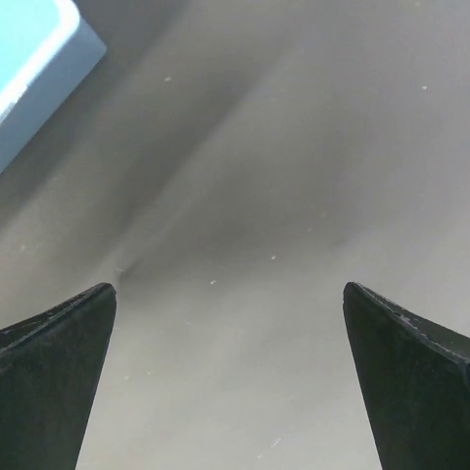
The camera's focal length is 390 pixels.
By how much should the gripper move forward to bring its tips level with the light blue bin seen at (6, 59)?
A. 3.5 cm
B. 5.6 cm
A. 3.5 cm
